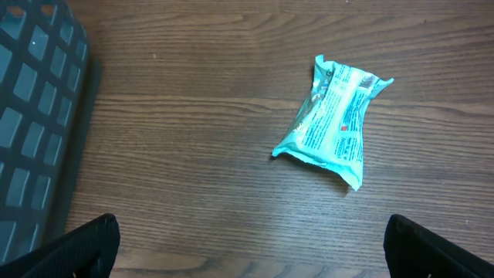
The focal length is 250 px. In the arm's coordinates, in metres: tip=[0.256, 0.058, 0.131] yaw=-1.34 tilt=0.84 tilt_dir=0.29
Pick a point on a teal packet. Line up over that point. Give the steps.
Teal packet: pixel (323, 141)
Spot straight below the gripper: (256, 235)
Offset right in the image ≈ 0.059 m
Offset up in the image ≈ 0.077 m
Image right, in the arm's axes = (cos(yaw), sin(yaw)) = (cos(-1.34), sin(-1.34)) = (0.229, -0.973)
Image up, in the arm's axes = (-sin(yaw), cos(yaw)) = (0.973, 0.229)
Move = offset right × image right + offset up × image up = 0.059 × (0.229, -0.973) + 0.077 × (0.973, 0.229) = (0.088, -0.040) m
Target = tip + move = (0.256, 0.058) + (0.088, -0.040) = (0.344, 0.018) m
Distance to move = √(0.088² + (-0.040)²) = 0.097 m
Lined up before moving (within 0.02 m)? 0.097 ≥ 0.02, so no
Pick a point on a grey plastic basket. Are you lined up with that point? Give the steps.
Grey plastic basket: pixel (45, 65)
Spot straight below the gripper: (256, 235)
Offset right in the image ≈ -0.166 m
Offset up in the image ≈ 0.124 m
Image right, in the arm's axes = (cos(yaw), sin(yaw)) = (cos(-1.34), sin(-1.34)) = (0.229, -0.973)
Image up, in the arm's axes = (-sin(yaw), cos(yaw)) = (0.973, 0.229)
Move = offset right × image right + offset up × image up = -0.166 × (0.229, -0.973) + 0.124 × (0.973, 0.229) = (0.083, 0.190) m
Target = tip + move = (0.256, 0.058) + (0.083, 0.190) = (0.339, 0.248) m
Distance to move = √(0.083² + 0.190²) = 0.207 m
Lined up (within 0.02 m)? 0.207 ≥ 0.02, so no
